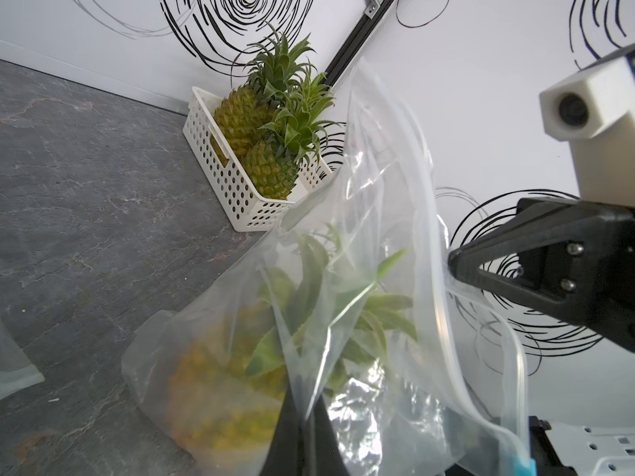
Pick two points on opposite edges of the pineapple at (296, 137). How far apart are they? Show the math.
Actual size ~ 7.9 cm
Edge pixels: (272, 121), (319, 152)
Apparent size = sqrt((319 - 272)**2 + (152 - 121)**2) = 56 px
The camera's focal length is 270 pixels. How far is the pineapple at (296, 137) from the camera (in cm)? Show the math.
Depth = focal length * actual size / apparent size = 270 * 7.9 / 56 = 38.1 cm
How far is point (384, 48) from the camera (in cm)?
67.4
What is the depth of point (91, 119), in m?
0.377
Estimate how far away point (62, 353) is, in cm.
20.9
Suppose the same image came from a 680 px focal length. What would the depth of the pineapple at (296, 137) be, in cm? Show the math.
Depth = focal length * actual size / apparent size = 680 * 7.9 / 56 = 95.9 cm
